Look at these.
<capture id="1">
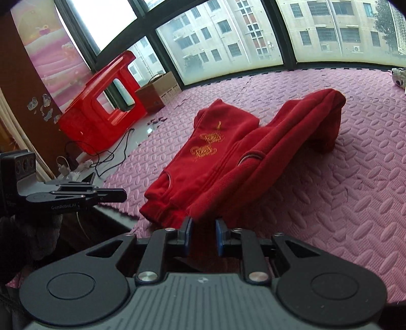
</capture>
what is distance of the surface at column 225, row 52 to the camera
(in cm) 73.1
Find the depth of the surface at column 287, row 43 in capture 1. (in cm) 54.1
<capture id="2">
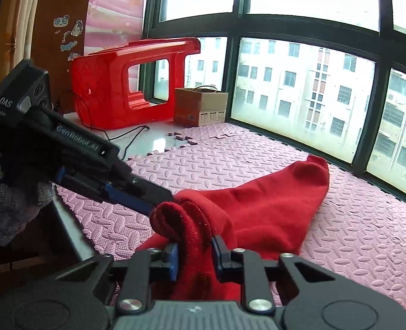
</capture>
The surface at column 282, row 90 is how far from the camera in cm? 79.2
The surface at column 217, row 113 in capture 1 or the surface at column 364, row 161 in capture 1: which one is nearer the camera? surface at column 364, row 161 in capture 1
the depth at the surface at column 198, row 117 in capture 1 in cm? 49.5
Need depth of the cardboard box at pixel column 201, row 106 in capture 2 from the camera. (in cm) 81.8
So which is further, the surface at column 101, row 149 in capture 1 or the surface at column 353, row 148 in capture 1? surface at column 101, row 149 in capture 1
